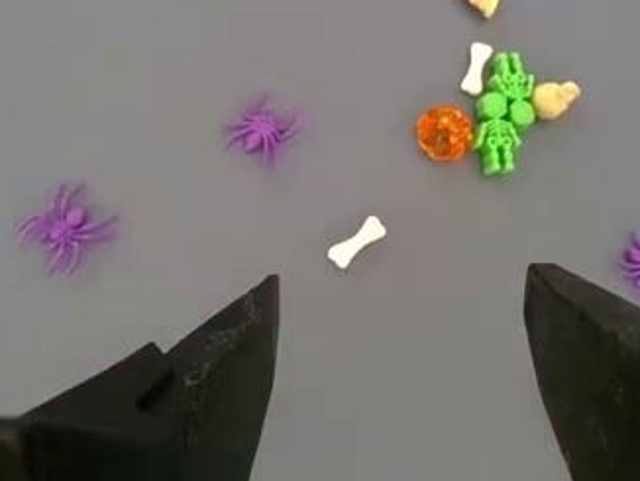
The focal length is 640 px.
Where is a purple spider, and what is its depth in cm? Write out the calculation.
Position in the image: (266, 128)
Edges: (240, 116), (283, 143)
Size in pixels = √((283 - 240)² + (143 - 116)²) = 51 px
Actual size ≈ 2.1 cm
Depth = focal length × actual size / size in pixels = 640 × 2.1 / 51 = 26.4 cm
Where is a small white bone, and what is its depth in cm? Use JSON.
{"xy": [344, 252], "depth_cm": 24.7}
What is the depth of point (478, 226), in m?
0.266
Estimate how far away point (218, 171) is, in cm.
24.9
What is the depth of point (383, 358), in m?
0.244
